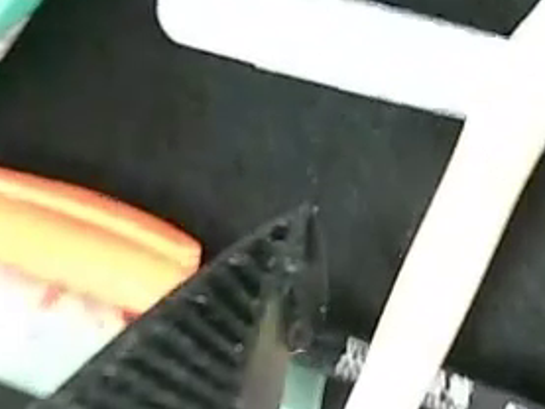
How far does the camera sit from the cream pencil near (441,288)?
That's 5.2 in.
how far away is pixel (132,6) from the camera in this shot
About 5.4 in.
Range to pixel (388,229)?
Maybe 5.9 in.
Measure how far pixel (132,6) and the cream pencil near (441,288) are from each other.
Straight line: 2.5 in.
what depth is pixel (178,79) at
Its depth is about 5.6 in.
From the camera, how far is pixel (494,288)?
It's roughly 6.0 in from the lens.
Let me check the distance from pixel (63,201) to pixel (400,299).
roughly 2.2 in
